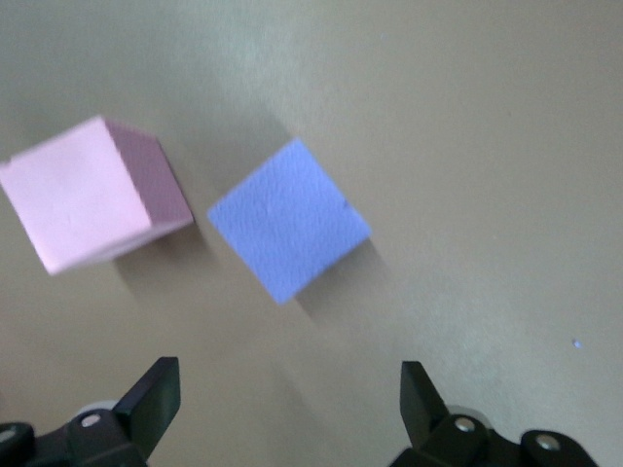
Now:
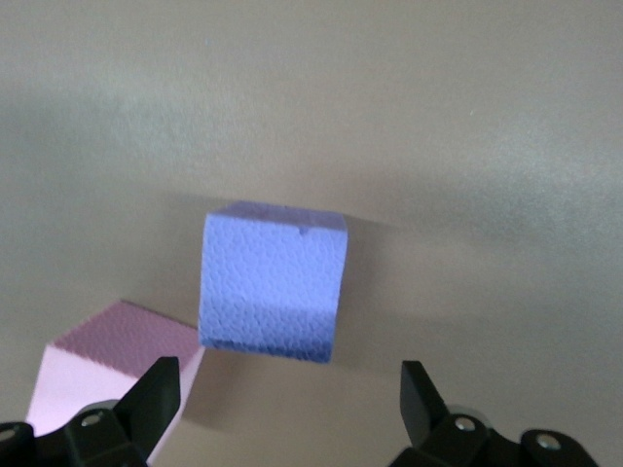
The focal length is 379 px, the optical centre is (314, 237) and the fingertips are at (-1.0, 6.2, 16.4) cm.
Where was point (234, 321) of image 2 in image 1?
[246, 221]
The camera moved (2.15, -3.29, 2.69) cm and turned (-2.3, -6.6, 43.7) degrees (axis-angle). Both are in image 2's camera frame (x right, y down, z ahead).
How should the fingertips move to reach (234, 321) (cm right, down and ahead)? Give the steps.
In image 1: (246, 221)
Lens distortion: small
Without the rotation = (246, 221) rotated by (2.3, 6.6, -43.7) degrees = (288, 242)
Shift in y = 242 - 321 = -79 px
Pixels from centre = 242 - 237 = 5 px
Depth = (focal length * move down - pixels from centre * move ahead) / shift = (379 * (-3.29) - 5 * 2.69) / (-79) = (-1246.91 - 13.45) / (-79) = -1260.36 / (-79) = 16.0 cm
Right of the camera = (x - centre x) * depth / focal length = (234 - 314) * 16.0 / 379 = -3.4 cm
Down from the camera = (y - centre y) * depth / focal length = (321 - 237) * 16.0 / 379 = 3.5 cm
From the fingertips = (right, down, depth) - fingertips = (-3.4, 3.5, 16.0) - (-1.0, 6.2, 16.4) = (-2.4, -2.7, -0.4) cm
Between the fingers? no
